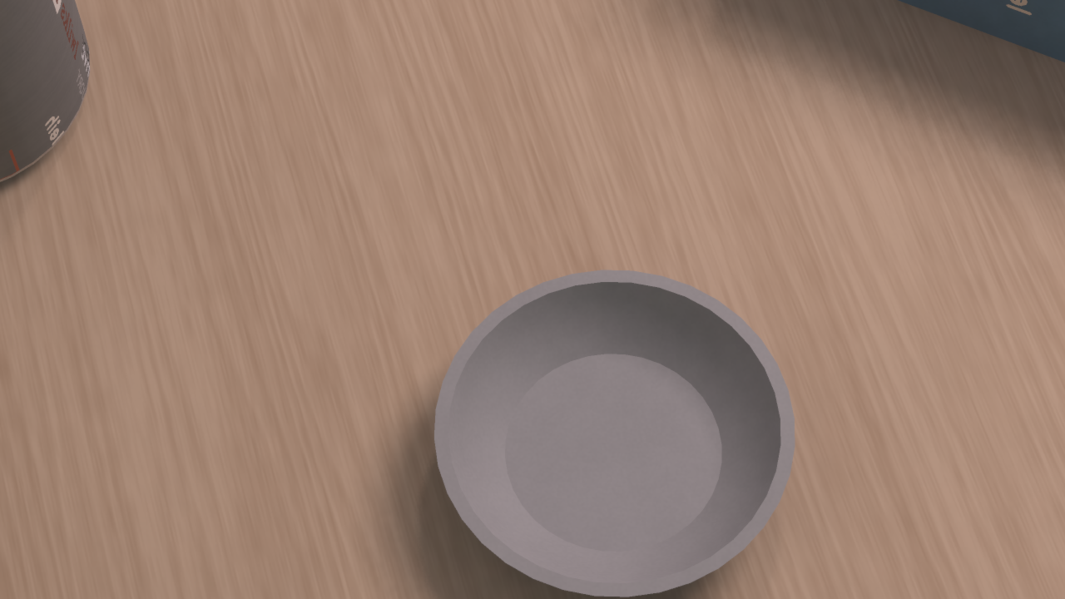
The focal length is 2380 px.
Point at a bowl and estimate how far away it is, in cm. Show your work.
Location: (614, 433)
Edge pixels: (434, 428), (794, 438)
Size in pixels = √((794 - 434)² + (438 - 428)²) = 360 px
Real size ≈ 7.6 cm
Distance = focal length × real size / size in pixels = 2380 × 7.6 / 360 = 50.2 cm
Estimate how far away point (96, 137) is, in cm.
56.1
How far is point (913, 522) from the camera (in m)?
0.512
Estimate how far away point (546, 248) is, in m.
0.545
